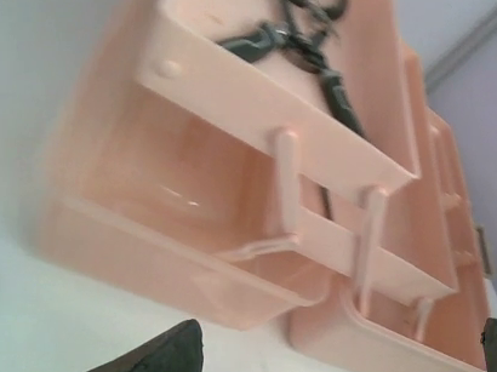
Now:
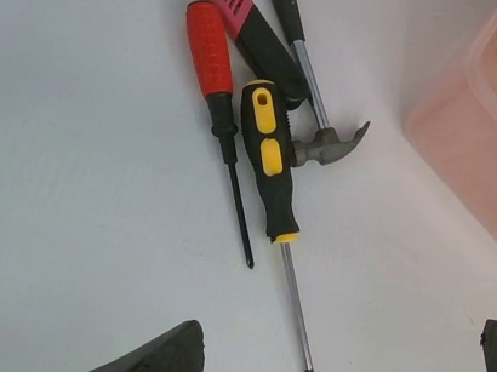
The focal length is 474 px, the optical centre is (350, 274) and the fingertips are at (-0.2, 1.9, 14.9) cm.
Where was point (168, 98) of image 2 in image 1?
out of view
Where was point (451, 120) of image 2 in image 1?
[67, 230]
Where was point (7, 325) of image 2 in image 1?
out of view
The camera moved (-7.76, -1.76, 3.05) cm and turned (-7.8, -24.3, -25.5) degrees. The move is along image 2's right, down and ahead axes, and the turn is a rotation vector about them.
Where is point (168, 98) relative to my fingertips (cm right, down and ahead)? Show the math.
Match in image 1: out of view, so can't triangulate
Depth by eye ≈ 29.1 cm
Right of the camera ≈ -11.3 cm
Down from the camera ≈ -10.9 cm
From the fingertips = (right, down, depth) - fingertips = (-11.3, -10.9, 29.1) - (-0.2, 1.9, 14.9) = (-11.1, -12.8, 14.2) cm
Would closing now pinch that exact spot? no
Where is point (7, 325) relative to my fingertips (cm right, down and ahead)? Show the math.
Match in image 1: out of view, so can't triangulate
Depth by eye ≈ 24.6 cm
Right of the camera ≈ -18.0 cm
Down from the camera ≈ 2.7 cm
From the fingertips = (right, down, depth) - fingertips = (-18.0, 2.7, 24.6) - (-0.2, 1.9, 14.9) = (-17.8, 0.8, 9.7) cm
Would closing now pinch that exact spot? no
